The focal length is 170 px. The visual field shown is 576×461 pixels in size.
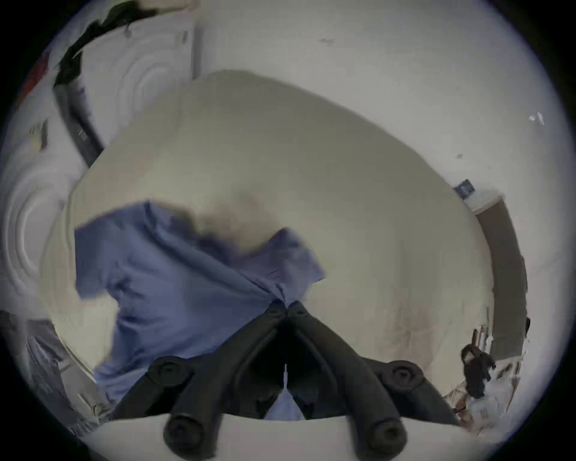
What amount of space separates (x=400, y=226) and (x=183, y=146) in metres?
0.597

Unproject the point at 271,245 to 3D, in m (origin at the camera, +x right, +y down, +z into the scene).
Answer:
(-0.028, 0.025, 0.284)

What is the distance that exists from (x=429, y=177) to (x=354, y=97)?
0.549m

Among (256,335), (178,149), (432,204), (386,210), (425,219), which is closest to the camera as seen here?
(256,335)

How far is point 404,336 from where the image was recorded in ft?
0.943

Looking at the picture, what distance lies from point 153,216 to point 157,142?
0.773ft

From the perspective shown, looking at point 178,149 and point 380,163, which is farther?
point 380,163

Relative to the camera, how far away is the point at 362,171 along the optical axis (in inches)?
17.72

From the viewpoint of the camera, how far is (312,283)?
0.281m

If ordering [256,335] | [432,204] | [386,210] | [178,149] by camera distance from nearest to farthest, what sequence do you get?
[256,335]
[178,149]
[386,210]
[432,204]

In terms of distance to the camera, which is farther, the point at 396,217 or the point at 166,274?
the point at 396,217

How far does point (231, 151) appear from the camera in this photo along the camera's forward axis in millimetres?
349

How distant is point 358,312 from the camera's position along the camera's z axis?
28.5cm

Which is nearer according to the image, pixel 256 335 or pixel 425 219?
pixel 256 335

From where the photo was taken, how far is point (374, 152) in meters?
0.529

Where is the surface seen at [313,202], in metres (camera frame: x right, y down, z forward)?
(0.052, -0.060, 0.350)

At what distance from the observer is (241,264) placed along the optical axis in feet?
0.851

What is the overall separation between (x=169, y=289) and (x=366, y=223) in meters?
0.415

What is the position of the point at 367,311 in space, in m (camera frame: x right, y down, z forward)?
(0.156, 0.160, 0.289)

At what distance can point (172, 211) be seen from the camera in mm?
263

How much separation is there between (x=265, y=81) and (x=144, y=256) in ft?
2.812

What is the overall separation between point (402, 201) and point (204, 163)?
559 millimetres

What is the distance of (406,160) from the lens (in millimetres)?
617
